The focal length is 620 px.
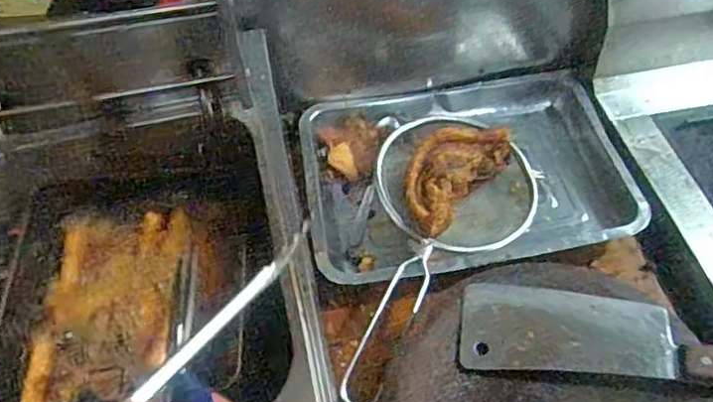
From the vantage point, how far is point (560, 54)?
0.76m

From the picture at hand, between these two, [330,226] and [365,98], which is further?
[365,98]

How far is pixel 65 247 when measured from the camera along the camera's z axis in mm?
572

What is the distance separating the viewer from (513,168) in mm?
689

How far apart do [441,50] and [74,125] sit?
18.33 inches

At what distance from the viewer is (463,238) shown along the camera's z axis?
0.65 meters

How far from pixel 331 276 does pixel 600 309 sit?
0.25m

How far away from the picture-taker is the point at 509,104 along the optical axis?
80.6cm

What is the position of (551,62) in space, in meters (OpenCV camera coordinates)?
(0.244, -0.174, 0.770)

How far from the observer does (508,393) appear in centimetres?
49.5

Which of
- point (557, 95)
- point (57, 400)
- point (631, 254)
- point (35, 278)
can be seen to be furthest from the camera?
point (557, 95)

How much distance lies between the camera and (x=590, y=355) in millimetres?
503

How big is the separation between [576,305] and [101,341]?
39.4cm

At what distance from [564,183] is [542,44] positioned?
0.19 meters

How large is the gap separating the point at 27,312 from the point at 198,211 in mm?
158

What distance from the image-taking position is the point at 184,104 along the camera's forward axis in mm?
561

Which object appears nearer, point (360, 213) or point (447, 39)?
point (360, 213)

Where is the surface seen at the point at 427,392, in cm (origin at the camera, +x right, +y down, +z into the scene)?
(5.8, 15.6, 50.0)

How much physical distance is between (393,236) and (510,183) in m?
0.14

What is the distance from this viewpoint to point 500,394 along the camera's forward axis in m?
0.49

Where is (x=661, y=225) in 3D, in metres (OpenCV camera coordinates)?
(0.316, 0.025, 0.625)

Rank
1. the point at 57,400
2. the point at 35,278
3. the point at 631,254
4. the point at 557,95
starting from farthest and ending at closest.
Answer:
the point at 557,95
the point at 631,254
the point at 35,278
the point at 57,400
